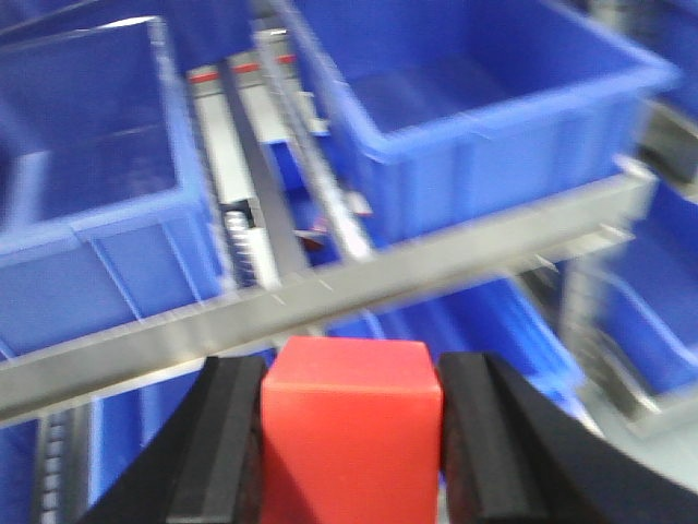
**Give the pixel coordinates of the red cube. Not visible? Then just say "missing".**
(351, 432)

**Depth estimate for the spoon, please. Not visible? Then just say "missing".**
missing

